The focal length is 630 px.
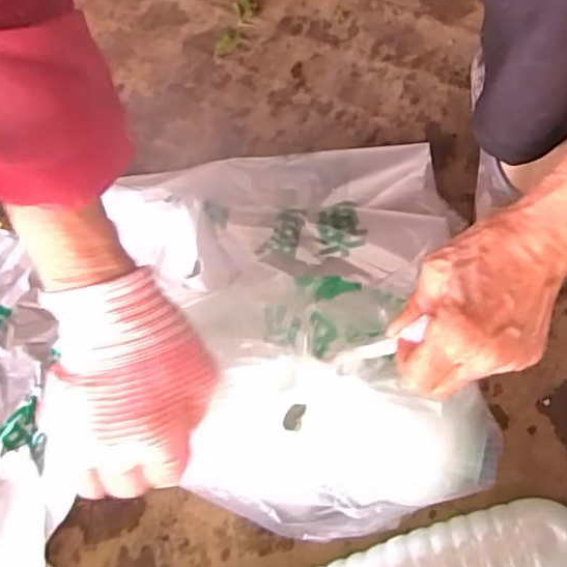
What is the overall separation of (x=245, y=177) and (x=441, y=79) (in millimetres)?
187

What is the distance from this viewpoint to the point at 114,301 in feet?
1.123

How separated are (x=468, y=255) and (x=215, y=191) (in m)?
0.234

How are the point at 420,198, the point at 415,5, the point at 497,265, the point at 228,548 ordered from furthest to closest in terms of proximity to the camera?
the point at 415,5
the point at 420,198
the point at 228,548
the point at 497,265

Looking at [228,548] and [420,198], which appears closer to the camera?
[228,548]

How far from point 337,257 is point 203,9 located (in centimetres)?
28.0

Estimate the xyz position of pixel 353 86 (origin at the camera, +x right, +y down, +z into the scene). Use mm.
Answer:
(62, -171, 529)

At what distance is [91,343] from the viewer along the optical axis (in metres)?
0.348

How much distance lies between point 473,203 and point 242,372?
21.9 cm

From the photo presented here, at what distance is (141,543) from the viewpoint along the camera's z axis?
1.473 feet

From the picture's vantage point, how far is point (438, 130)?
49.6cm

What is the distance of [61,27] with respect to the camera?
1.017 ft

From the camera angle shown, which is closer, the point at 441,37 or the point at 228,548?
the point at 228,548

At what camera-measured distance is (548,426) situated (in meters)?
0.410

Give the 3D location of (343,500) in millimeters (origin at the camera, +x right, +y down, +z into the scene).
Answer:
(37, 120, 367)

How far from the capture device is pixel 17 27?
0.973 ft

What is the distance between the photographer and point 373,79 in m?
0.527

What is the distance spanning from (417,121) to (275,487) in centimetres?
30.2

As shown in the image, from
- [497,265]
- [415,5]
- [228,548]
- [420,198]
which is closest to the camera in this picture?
[497,265]

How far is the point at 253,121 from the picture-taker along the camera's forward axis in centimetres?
53.9

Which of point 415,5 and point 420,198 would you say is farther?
point 415,5

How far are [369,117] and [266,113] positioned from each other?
88mm

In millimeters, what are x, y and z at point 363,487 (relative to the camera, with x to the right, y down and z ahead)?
(48, 114, 368)
